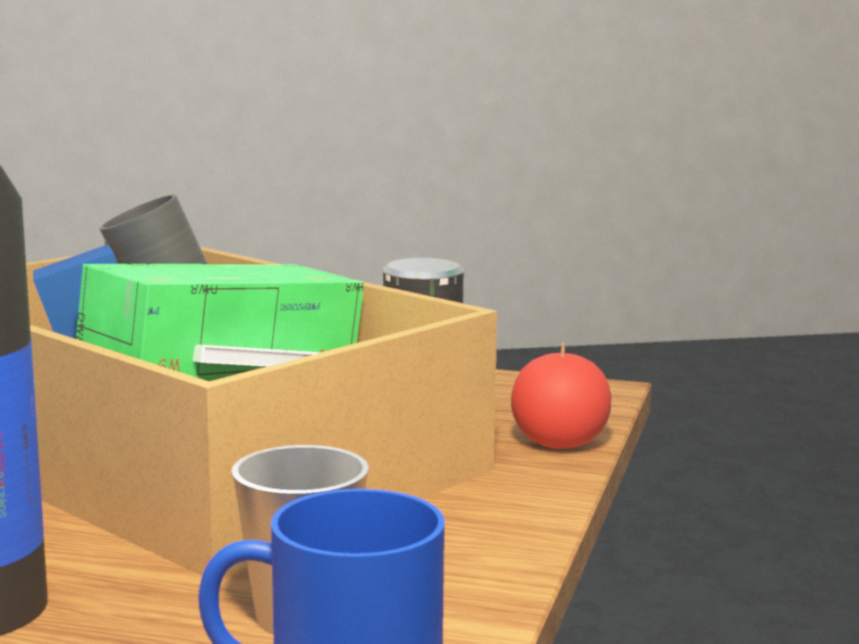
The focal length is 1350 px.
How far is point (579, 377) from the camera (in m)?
1.007
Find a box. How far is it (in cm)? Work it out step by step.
Position in the image: (215, 311)
Edges: (78, 322), (358, 323)
Size in pixels = sqrt((358 - 78)^2 + (323 - 322)^2) = 280 px
Actual size: about 20.9 cm
Distance from the camera = focal length * actual size / size in pixels = 1350 * 20.9 / 280 = 100.8 cm
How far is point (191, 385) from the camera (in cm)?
78.3
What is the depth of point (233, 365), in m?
0.940
